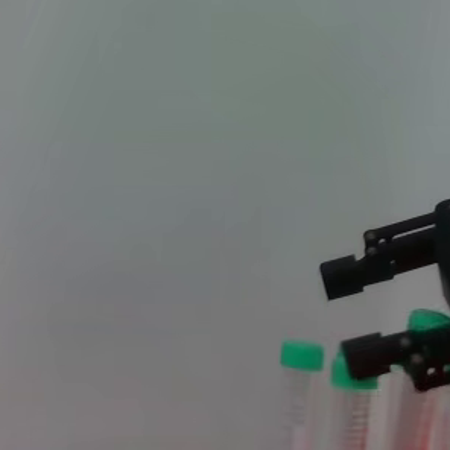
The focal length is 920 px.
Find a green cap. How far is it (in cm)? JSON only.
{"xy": [300, 354], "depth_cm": 35.4}
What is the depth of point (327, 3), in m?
0.62
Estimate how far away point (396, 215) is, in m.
0.65
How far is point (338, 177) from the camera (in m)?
0.63
